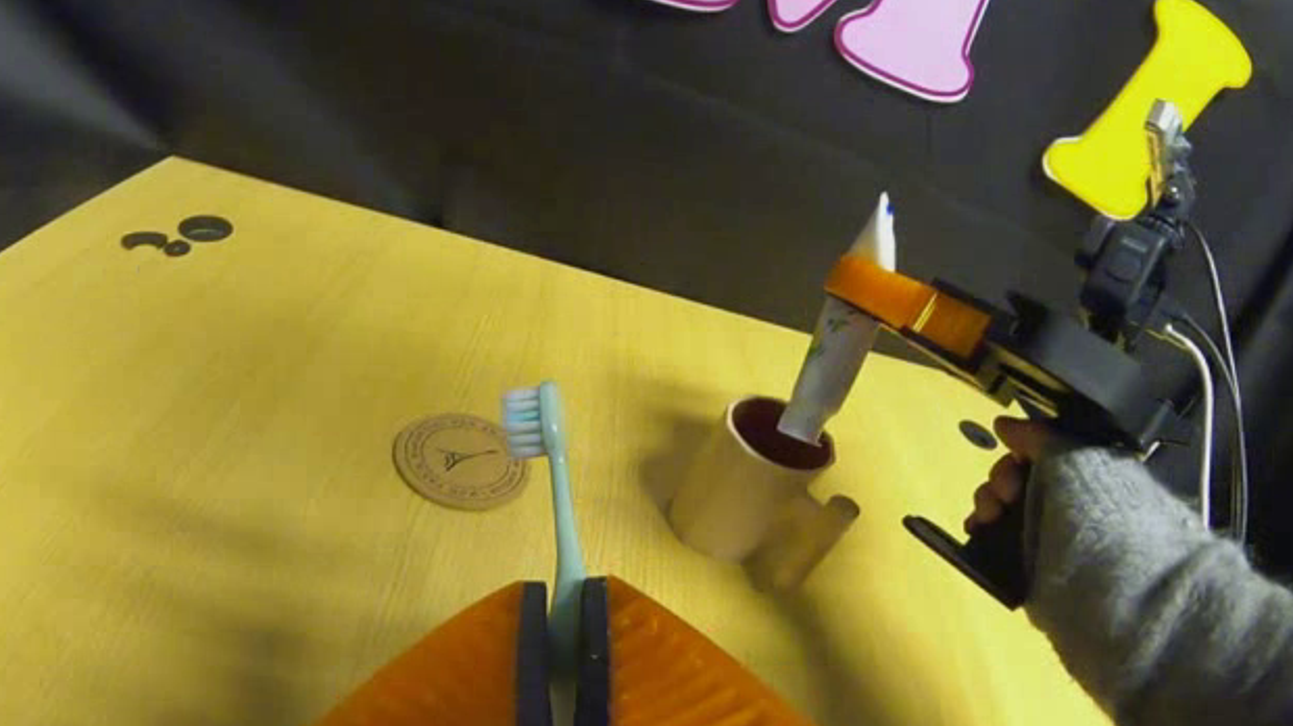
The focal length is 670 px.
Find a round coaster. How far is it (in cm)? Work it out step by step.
Location: (457, 466)
Opposite edges: (395, 461), (522, 461)
Span in pixels = 522 - 395 = 127 px
True span: about 8.3 cm
Distance from the camera = focal length * true span / span in pixels = 670 * 8.3 / 127 = 43.8 cm
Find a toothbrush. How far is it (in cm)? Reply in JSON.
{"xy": [541, 409], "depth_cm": 16.7}
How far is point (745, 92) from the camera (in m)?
0.548
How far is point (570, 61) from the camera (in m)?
0.542
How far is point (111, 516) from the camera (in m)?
0.286
